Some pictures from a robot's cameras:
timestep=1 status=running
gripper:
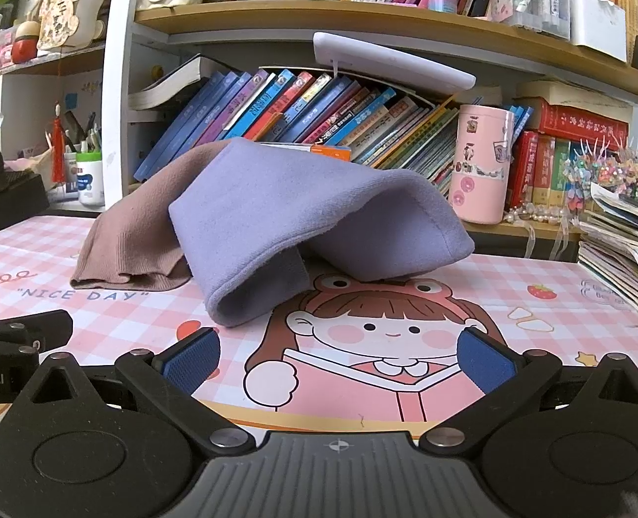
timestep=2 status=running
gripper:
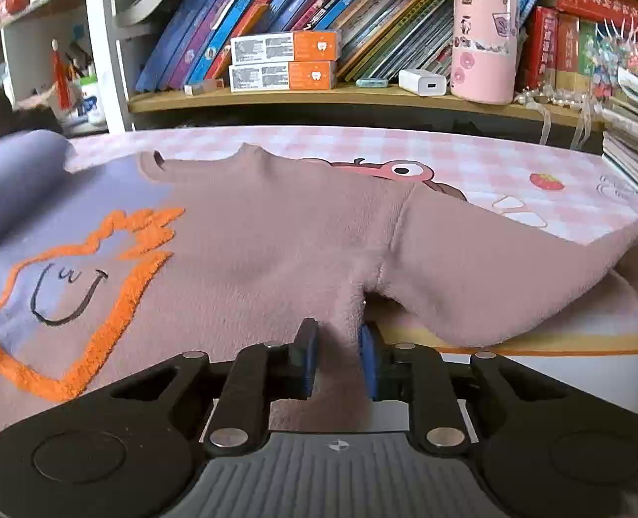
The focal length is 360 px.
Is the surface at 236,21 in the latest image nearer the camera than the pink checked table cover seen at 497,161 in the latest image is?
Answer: no
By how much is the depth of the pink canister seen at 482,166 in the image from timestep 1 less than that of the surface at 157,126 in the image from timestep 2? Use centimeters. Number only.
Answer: 9
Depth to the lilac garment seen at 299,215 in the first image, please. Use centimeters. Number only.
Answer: 26
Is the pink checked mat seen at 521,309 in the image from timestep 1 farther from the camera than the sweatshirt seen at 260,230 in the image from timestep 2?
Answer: yes
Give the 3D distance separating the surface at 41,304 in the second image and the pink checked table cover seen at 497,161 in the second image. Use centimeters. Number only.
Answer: 41
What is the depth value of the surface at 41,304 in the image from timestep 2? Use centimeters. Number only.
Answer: 18
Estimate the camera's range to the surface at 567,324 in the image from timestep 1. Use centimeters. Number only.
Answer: 30
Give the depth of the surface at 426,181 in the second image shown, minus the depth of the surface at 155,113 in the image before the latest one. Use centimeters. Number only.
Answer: -24
